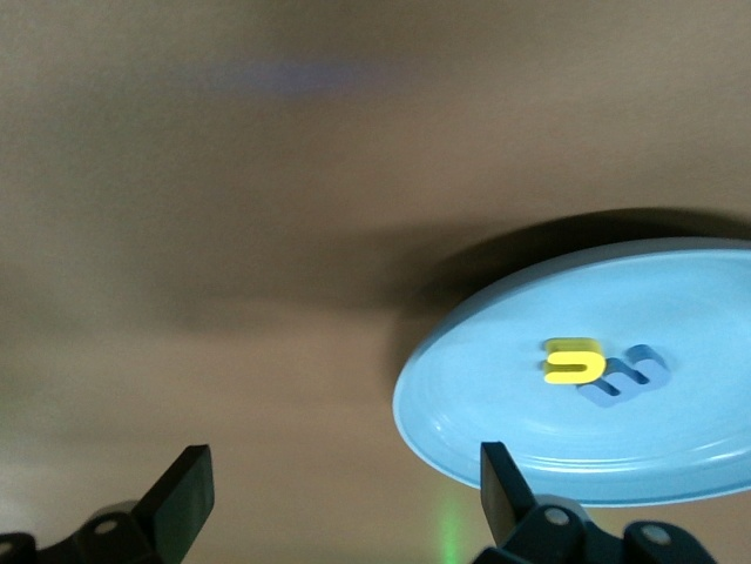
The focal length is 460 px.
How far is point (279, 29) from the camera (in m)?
0.124
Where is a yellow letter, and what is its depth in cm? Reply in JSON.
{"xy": [575, 358], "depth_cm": 19.2}
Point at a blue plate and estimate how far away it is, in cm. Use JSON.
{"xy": [671, 299], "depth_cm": 17.2}
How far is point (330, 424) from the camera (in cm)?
28.0
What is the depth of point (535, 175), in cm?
14.7
